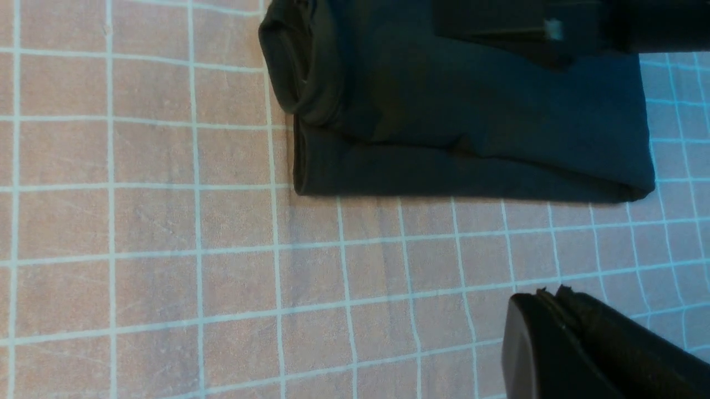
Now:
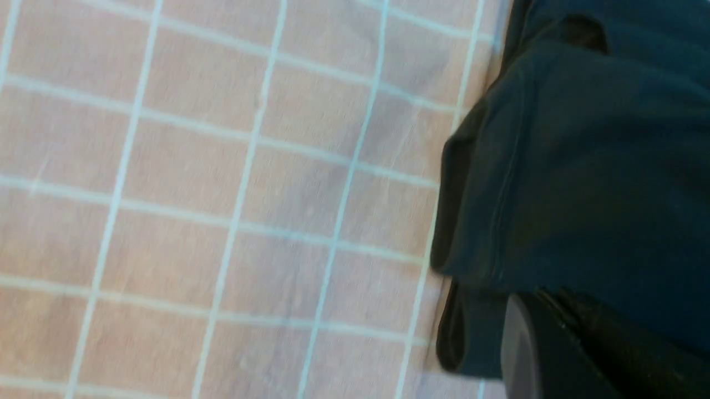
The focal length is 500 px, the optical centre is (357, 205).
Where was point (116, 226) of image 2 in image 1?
[20, 133]
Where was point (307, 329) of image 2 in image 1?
[190, 191]
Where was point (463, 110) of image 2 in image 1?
[265, 10]
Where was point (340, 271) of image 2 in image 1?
[204, 142]
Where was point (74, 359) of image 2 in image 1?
[11, 233]
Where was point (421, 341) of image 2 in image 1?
[282, 185]
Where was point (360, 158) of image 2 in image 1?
[196, 59]
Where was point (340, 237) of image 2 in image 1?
[198, 120]
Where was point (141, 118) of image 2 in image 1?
[21, 56]
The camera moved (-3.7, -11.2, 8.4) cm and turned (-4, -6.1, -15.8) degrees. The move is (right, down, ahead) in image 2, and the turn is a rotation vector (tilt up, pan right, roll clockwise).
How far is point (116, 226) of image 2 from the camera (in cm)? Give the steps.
Same point in image 1: (20, 133)
Lens distortion: small
With the camera's turn undone = (20, 133) rotated by (4, 6.1, 15.8) degrees = (121, 24)
Parallax in y = 24 - 226 = -202 px
Pixels from centre = 24 - 205 = -181 px
Depth = (focal length · move down - pixels from centre · move ahead) / parallax = (500 · (-11.2) - (-181) · 8.4) / (-202) = (-5600 - (-1520.4)) / (-202) = -4079.6 / (-202) = 20.2 cm
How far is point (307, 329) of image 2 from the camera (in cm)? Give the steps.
Same point in image 1: (190, 191)
Lens distortion: small
With the camera's turn undone = (190, 191) rotated by (4, 6.1, 15.8) degrees = (260, 120)
Parallax in y = 120 - 329 = -209 px
Pixels from centre = 120 - 205 = -85 px
Depth = (focal length · move down - pixels from centre · move ahead) / parallax = (500 · (-11.2) - (-85) · 8.4) / (-209) = (-5600 - (-714)) / (-209) = -4886 / (-209) = 23.4 cm
